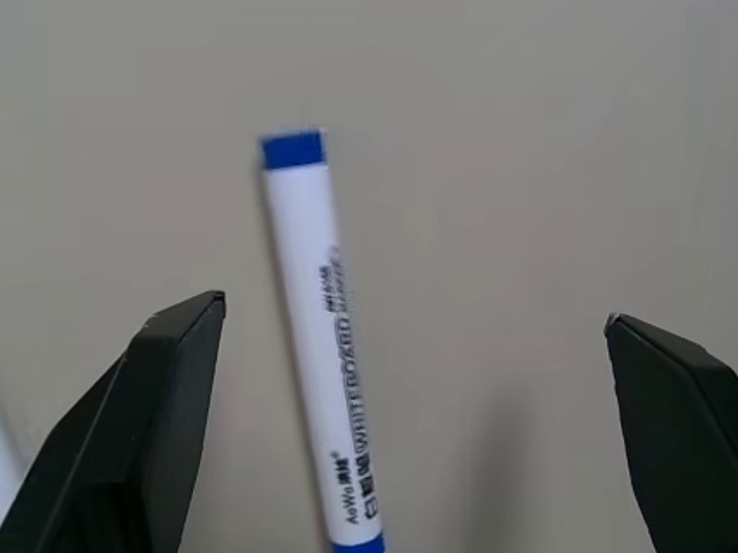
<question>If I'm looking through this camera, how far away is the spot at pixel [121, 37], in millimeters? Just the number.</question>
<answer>162</answer>
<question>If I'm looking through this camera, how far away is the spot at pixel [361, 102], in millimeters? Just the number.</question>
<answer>168</answer>
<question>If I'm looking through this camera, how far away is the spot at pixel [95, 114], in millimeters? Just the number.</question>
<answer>165</answer>
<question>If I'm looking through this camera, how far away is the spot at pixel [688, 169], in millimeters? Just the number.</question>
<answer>174</answer>
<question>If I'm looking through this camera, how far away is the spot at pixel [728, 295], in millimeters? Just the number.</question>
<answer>181</answer>
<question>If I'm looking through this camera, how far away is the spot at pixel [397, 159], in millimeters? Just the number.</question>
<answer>171</answer>
